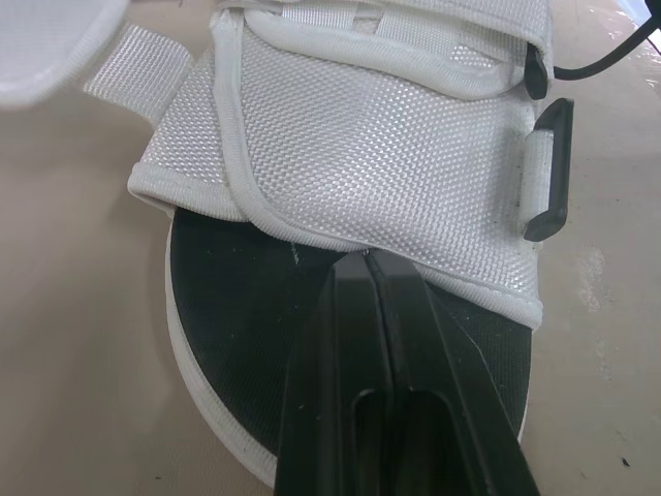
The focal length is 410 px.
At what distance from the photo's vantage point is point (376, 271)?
8.1 cm

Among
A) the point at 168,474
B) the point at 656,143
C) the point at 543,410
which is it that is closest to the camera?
the point at 168,474

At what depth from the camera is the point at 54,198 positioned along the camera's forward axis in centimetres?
12.9

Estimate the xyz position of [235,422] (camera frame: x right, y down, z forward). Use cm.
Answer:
(-2.0, 3.7, 8.6)

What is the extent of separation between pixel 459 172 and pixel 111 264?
0.104 meters

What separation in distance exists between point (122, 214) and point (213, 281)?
2.13 inches

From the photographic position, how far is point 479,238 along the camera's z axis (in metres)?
0.105

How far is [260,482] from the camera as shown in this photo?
87mm

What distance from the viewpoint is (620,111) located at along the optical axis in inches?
8.57

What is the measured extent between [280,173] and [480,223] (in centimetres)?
5.4

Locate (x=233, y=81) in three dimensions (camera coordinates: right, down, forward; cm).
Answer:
(-2.5, -4.4, 10.6)

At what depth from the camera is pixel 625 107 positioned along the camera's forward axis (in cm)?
22.0

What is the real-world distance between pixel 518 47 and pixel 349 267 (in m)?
0.086

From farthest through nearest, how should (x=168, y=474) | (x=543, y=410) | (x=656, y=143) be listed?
(x=656, y=143), (x=543, y=410), (x=168, y=474)

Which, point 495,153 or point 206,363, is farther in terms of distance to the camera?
point 495,153

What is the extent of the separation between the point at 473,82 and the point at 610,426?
0.335 feet

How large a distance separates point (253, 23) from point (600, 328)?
0.466ft

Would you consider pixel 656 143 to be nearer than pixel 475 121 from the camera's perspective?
No

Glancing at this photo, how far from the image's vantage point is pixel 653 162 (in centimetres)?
19.6

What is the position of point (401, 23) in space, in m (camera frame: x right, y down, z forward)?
(0.020, -0.063, 0.111)

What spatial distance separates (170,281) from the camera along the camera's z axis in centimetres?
9.8

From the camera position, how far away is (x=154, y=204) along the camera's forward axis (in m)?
0.105

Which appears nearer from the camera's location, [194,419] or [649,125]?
[194,419]
